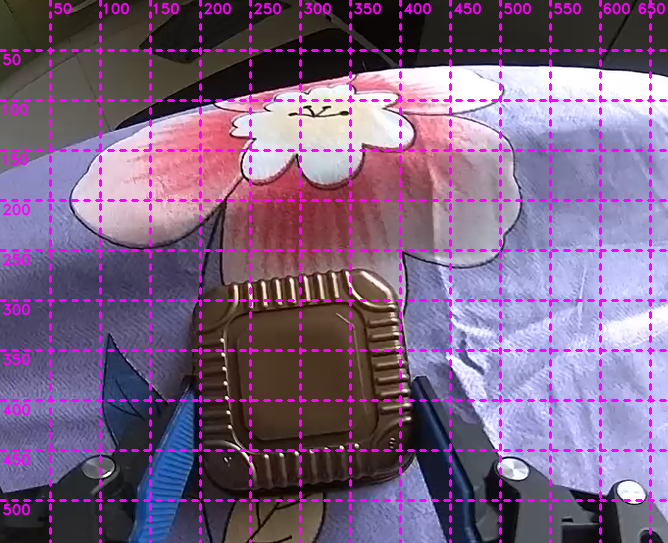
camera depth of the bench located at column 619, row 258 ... 6.0 inches
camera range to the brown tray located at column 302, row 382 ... 4.2 inches
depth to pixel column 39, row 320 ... 5.0 inches
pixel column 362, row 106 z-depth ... 5.8 inches
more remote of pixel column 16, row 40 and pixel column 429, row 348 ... pixel column 16, row 40
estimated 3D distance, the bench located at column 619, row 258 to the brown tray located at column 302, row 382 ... 5.6 inches
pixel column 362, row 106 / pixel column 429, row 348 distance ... 3.5 inches
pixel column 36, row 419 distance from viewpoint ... 4.8 inches
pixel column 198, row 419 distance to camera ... 4.2 inches
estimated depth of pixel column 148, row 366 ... 5.2 inches
